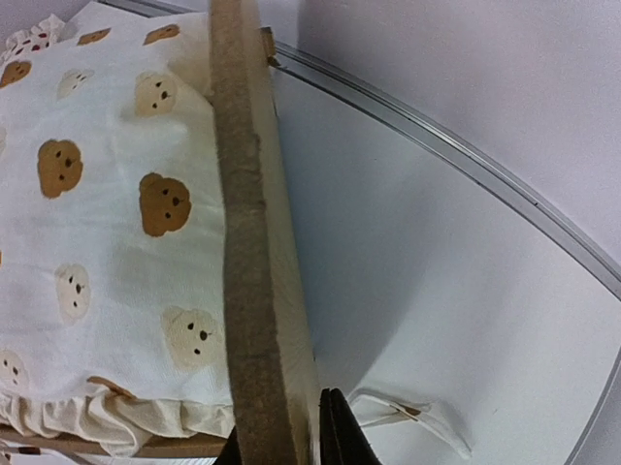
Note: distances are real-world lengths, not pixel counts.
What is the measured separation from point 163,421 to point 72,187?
0.166 metres

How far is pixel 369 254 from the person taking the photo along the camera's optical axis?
12.65 inches

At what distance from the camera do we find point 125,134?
190 millimetres

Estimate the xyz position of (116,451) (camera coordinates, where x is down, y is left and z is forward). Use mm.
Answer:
(165, 141, 186)

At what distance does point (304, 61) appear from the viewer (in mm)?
399

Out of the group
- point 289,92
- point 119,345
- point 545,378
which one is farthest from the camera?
point 289,92

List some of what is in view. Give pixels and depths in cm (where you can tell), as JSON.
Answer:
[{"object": "headboard", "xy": [246, 291]}, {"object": "table", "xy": [437, 242], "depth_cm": 32.0}, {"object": "cushion", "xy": [107, 224], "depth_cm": 18.2}, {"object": "pillow", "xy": [28, 40]}]

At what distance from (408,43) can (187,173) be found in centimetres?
26.3

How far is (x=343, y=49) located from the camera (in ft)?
1.189

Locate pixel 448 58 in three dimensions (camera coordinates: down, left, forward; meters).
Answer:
(-0.175, -0.145, 0.282)

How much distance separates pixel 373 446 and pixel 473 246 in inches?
8.84

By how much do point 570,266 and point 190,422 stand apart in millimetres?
412

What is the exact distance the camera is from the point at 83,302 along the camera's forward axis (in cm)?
17.2

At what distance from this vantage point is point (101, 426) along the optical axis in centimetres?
18.3

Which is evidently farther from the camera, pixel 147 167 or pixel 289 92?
pixel 289 92

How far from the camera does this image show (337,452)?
62 millimetres

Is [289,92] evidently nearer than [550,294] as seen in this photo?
No

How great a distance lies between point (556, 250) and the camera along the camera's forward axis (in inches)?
12.15
